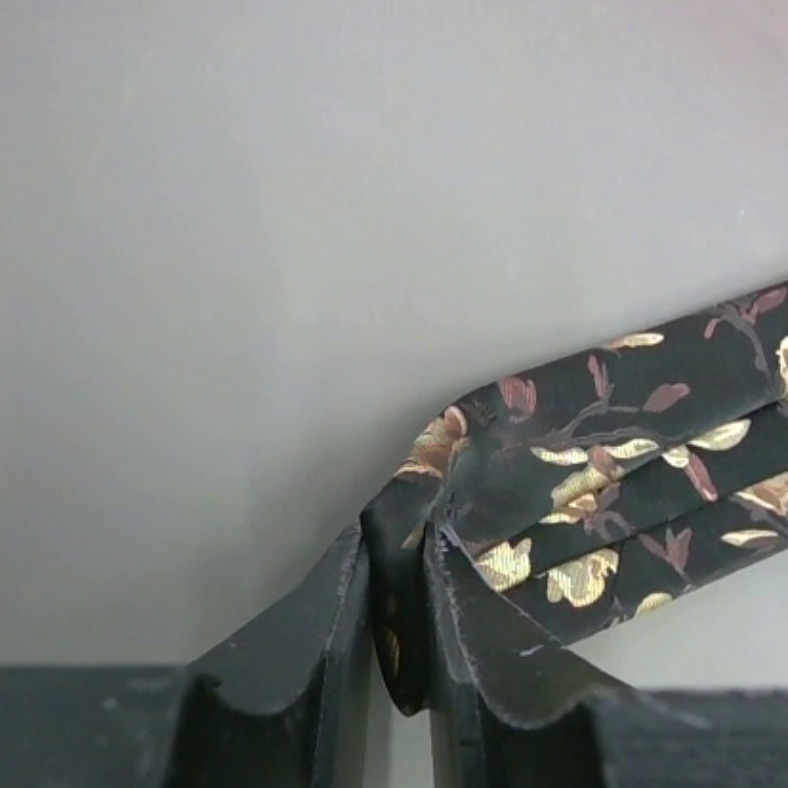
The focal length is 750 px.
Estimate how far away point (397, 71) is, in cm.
19.1
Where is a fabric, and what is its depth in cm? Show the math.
Pixel: (630, 470)
Endpoints: (639, 332), (736, 567)
Apparent size = sqrt((736 - 639)^2 + (567 - 332)^2) = 254 px
Actual size ≈ 6.4 cm
Depth = focal length * actual size / apparent size = 750 * 6.4 / 254 = 18.9 cm
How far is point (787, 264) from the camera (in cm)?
22.8
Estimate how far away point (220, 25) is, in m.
0.175
